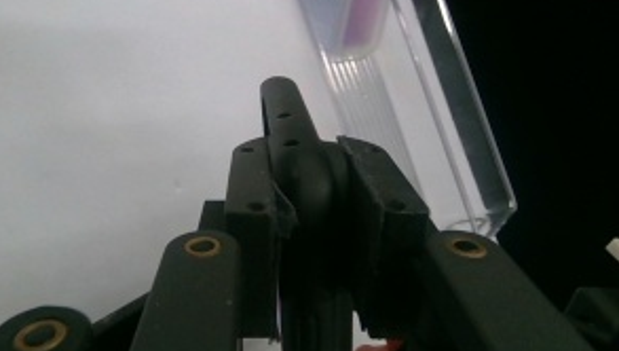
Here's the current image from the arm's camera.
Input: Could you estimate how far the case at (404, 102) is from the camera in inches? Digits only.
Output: 17.7
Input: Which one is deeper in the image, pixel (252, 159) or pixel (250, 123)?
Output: pixel (250, 123)
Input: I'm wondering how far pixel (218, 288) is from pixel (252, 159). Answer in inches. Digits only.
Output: 1.6
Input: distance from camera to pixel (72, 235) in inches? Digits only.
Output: 7.2
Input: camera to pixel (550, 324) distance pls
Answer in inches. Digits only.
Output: 2.4
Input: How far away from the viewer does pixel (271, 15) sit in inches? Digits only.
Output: 13.0
